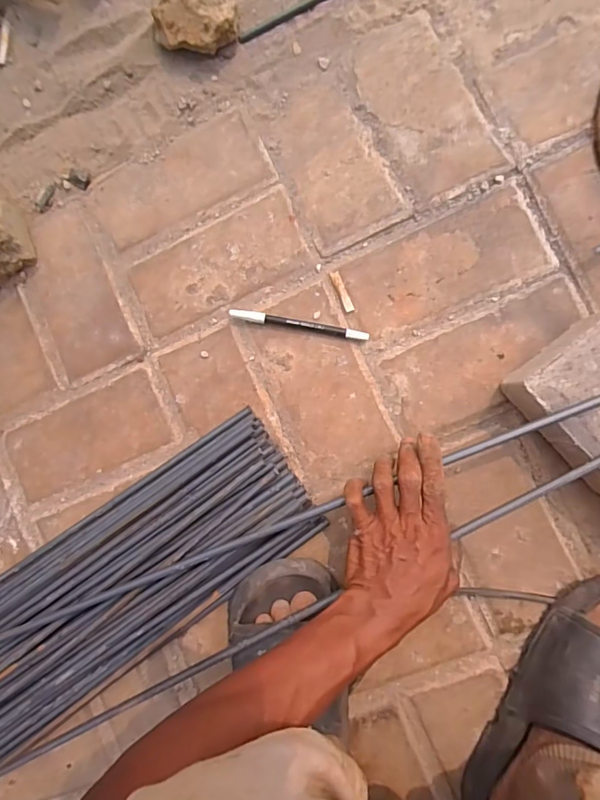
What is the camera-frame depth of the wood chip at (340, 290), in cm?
47.8
